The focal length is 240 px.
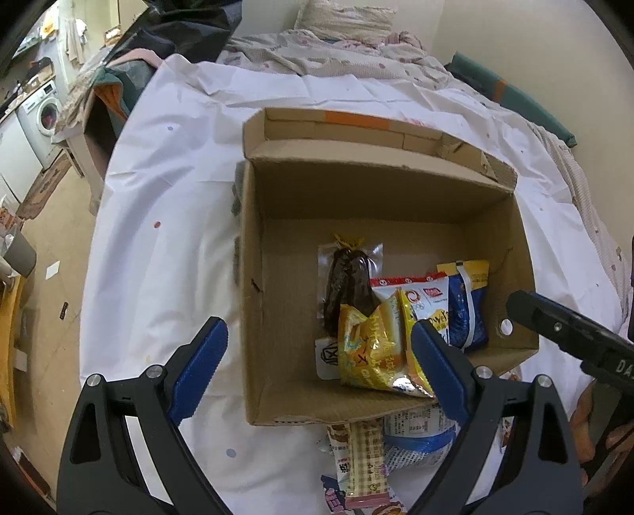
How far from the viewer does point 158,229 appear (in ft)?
0.886

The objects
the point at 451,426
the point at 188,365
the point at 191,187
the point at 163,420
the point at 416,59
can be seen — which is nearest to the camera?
the point at 163,420

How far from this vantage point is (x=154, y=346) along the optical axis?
0.673 ft

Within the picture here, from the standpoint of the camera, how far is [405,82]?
0.634 metres

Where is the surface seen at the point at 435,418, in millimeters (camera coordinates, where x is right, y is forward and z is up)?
(101, 157, -141)

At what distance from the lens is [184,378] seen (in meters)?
0.066

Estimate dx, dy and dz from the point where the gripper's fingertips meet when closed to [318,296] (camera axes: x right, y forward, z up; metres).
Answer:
(0.001, 0.113, -0.008)

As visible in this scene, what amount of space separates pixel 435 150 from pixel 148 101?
499 mm

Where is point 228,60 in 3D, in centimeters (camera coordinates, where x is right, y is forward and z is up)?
(-30.7, 59.5, 65.9)

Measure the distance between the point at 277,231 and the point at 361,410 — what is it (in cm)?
19.0

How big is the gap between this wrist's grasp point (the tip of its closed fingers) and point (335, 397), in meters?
0.085

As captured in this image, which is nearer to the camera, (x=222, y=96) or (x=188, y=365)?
(x=188, y=365)

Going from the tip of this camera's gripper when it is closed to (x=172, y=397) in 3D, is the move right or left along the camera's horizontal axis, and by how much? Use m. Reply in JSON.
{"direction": "left", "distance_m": 0.046}

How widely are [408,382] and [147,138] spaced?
0.448m

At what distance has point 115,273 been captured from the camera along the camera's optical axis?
0.733ft

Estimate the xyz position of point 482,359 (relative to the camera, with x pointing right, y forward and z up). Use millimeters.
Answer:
(177, 202, -114)

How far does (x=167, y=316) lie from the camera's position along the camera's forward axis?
0.225 meters

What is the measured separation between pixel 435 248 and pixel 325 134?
21.6 cm

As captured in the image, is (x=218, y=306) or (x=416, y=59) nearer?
(x=218, y=306)

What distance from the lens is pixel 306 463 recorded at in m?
0.166

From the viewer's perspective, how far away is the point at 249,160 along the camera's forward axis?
0.538 ft

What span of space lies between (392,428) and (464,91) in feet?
3.676

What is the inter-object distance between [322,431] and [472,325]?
193mm

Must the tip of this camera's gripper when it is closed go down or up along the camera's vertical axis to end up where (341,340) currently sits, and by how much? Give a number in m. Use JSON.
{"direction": "down", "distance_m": 0.037}

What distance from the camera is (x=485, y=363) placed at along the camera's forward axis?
186 millimetres

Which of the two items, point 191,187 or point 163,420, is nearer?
point 163,420

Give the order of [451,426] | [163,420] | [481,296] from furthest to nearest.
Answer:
[481,296], [451,426], [163,420]
